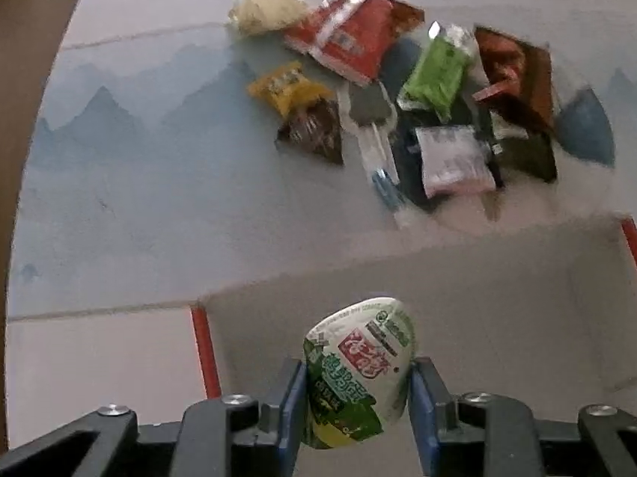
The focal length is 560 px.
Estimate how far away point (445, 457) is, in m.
0.099
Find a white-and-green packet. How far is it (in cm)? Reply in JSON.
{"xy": [358, 370], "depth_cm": 14.2}
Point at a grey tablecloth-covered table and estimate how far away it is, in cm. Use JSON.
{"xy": [123, 205], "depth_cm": 44.3}
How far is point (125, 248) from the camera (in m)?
0.428
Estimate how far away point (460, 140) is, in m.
0.467
